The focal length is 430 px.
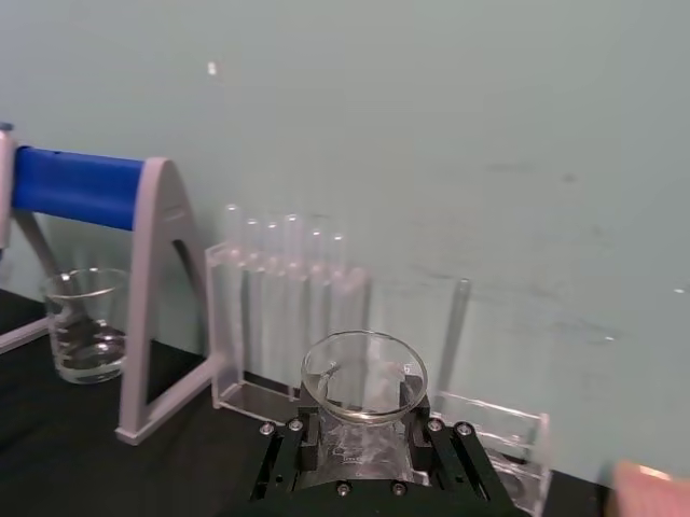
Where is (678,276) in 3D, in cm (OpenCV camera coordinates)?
(25.9, 1.3, 32.4)

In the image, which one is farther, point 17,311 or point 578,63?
point 17,311

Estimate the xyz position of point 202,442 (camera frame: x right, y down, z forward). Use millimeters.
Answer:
(-141, 184, 424)

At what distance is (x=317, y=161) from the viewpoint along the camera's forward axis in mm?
419

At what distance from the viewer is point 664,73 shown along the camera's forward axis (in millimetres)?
292

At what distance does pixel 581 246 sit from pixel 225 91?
36.9 centimetres

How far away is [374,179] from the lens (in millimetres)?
401

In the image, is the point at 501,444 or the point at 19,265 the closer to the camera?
the point at 501,444

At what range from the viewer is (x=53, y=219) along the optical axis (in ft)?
2.041

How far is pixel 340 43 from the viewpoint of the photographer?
377 mm

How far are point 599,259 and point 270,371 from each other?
1.234ft

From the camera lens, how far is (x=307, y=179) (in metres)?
0.430

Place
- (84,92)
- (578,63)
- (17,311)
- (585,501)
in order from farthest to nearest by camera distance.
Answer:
(17,311), (84,92), (585,501), (578,63)

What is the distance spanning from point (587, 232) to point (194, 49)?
1.366 feet

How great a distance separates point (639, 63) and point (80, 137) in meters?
0.605

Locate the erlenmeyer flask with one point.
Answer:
[364,378]

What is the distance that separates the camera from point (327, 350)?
165mm

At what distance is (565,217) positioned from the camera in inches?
13.53
